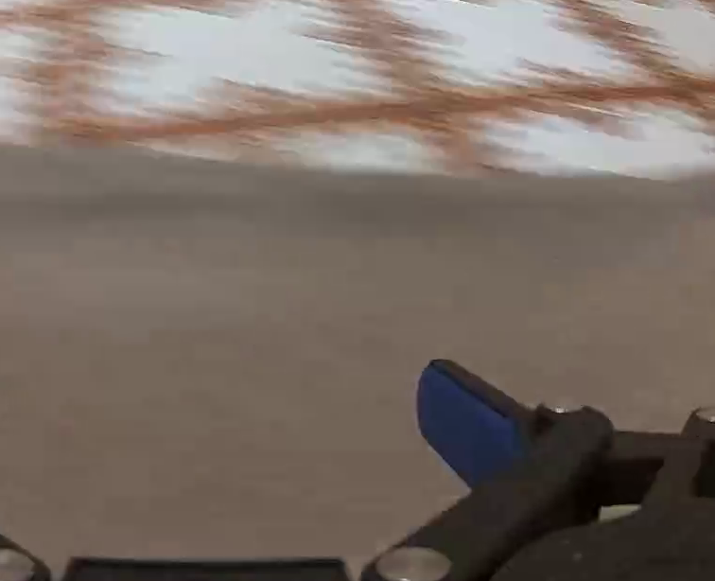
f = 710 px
How far away from the viewer does the point at (651, 369) sit?
Answer: roughly 24.7 cm
i need the depth for the point at (476, 258)
Answer: roughly 27.9 cm
What's the distance from my viewpoint to the point at (152, 371)?
Answer: roughly 21.8 cm
Estimate how far from the lens the point at (107, 320) is.
Answer: roughly 22.9 cm
Let me know the depth of the point at (128, 295).
Answer: roughly 23.7 cm
